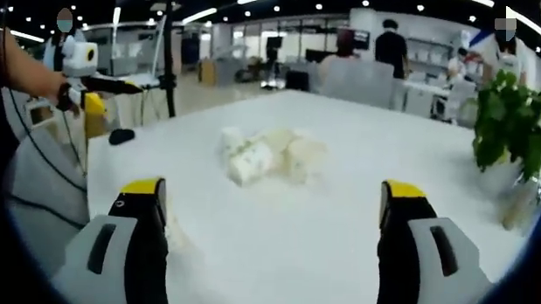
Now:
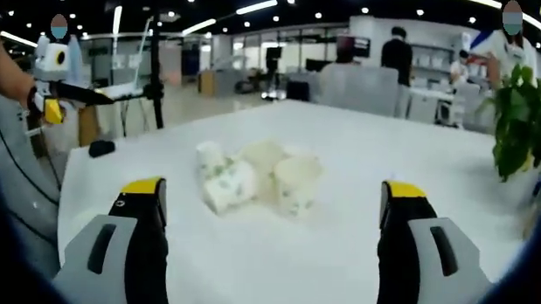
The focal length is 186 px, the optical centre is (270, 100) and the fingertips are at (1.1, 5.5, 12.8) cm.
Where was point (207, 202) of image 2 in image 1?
[232, 176]
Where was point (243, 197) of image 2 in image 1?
[262, 171]
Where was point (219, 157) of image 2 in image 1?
[241, 139]
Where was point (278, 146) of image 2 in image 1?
[289, 130]
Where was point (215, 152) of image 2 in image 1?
[238, 135]
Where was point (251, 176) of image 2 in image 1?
[268, 153]
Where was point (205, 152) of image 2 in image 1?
[230, 135]
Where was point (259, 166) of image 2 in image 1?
[273, 146]
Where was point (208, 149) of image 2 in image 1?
[232, 132]
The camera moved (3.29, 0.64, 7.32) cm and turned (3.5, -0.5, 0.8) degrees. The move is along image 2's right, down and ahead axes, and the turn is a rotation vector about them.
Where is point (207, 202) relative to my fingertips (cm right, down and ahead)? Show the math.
Same point in image 1: (232, 176)
Lens distortion: too large to triangulate
Depth ≈ 26.1 cm
Right of the camera ≈ -10.5 cm
Down from the camera ≈ 16.8 cm
From the fingertips = (right, down, depth) - fingertips = (-10.5, 16.8, 26.1) - (1.1, 5.5, 12.8) = (-11.6, 11.3, 13.3) cm
Between the fingers? no
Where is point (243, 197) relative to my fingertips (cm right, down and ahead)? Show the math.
Same point in image 1: (262, 171)
Lens distortion: too large to triangulate
Depth ≈ 26.4 cm
Right of the camera ≈ -4.4 cm
Down from the camera ≈ 15.5 cm
From the fingertips = (right, down, depth) - fingertips = (-4.4, 15.5, 26.4) - (1.1, 5.5, 12.8) = (-5.5, 10.0, 13.6) cm
Between the fingers? no
